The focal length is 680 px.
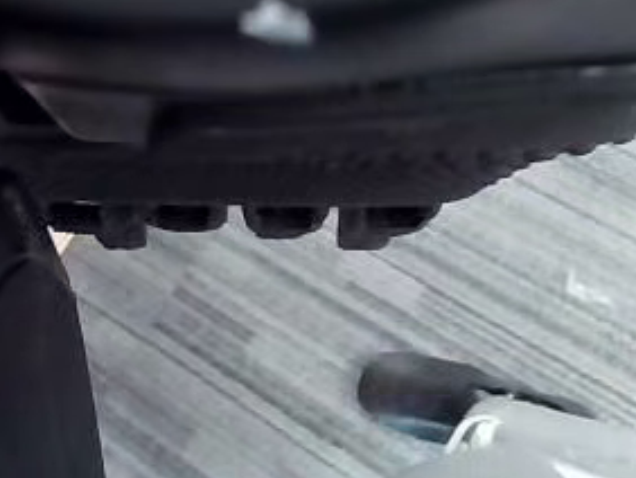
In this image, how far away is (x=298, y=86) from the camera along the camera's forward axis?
0.057 metres

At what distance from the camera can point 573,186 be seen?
669mm

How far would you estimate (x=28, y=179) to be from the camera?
0.066 m

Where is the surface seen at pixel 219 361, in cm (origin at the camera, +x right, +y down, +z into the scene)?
(-9.1, 11.5, 63.8)

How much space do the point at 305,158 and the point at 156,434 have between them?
598mm

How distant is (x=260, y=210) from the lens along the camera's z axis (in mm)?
88

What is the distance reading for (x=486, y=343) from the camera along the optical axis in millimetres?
631

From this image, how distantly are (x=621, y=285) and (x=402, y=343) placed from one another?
0.181m

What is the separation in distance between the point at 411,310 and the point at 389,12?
1.974 ft

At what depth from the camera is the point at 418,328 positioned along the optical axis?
25.13 inches

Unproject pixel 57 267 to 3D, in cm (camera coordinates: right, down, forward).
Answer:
(-2.6, 0.2, 6.6)

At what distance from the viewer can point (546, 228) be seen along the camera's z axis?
2.162ft

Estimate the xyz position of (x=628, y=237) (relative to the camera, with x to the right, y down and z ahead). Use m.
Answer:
(0.254, 0.005, 0.651)

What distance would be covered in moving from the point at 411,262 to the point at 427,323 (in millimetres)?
58

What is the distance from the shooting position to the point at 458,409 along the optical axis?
60.7 centimetres

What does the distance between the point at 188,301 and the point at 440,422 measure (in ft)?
0.841

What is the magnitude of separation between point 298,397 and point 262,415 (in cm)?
3.7

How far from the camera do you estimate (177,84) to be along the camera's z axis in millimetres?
54
